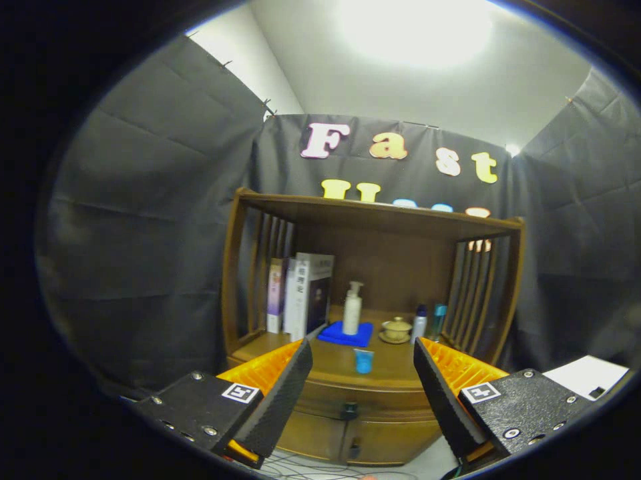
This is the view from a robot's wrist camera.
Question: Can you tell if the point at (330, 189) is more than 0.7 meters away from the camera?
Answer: yes

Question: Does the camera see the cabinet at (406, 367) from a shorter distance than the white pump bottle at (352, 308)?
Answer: yes

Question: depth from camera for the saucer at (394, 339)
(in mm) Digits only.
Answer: 516

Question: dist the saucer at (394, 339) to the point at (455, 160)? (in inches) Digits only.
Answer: 54.3

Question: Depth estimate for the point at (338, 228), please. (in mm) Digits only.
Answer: 703

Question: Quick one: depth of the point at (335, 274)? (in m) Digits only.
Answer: 0.693

